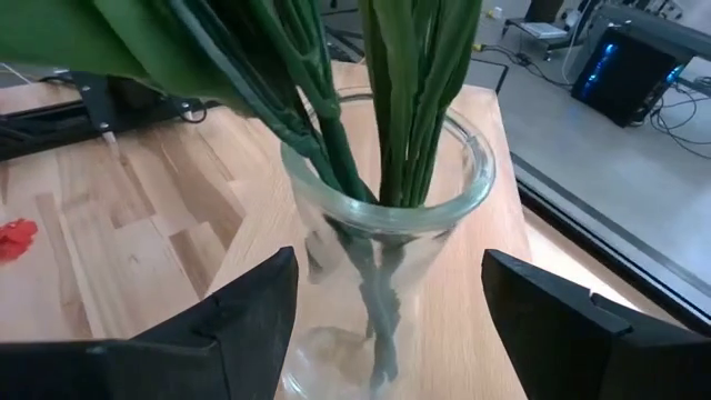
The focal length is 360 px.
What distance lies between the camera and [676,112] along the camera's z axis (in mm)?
2391

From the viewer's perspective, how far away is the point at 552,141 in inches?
84.94

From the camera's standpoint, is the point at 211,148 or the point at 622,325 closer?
the point at 622,325

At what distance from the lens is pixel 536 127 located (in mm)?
2249

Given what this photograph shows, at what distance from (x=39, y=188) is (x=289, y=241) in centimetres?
39.0

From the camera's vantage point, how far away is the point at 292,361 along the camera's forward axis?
0.596ft

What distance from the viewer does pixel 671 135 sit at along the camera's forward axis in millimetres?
2331

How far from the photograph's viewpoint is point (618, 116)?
2373 mm

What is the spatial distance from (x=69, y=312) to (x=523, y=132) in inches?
91.01

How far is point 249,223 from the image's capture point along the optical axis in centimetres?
23.5

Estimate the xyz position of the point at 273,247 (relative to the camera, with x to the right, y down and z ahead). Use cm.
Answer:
(-5.5, 2.9, 22.4)

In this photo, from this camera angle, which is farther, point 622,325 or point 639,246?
point 639,246

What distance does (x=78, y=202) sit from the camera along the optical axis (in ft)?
1.358

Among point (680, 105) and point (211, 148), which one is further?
point (680, 105)

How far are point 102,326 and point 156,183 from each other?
18.7 centimetres

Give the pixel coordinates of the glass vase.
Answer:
(389, 267)

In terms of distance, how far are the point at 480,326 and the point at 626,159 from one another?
2.435m

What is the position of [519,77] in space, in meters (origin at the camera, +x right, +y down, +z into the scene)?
(1.197, -0.944, 2.728)
